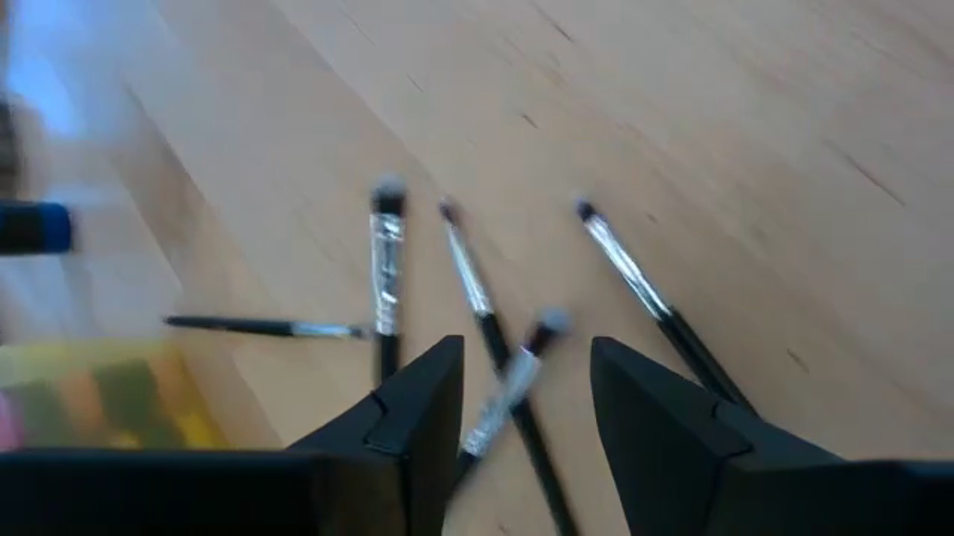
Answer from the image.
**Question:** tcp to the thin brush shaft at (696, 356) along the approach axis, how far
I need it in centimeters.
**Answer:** 0.9 cm

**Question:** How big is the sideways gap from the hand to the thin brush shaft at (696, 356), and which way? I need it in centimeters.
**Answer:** 4.3 cm right

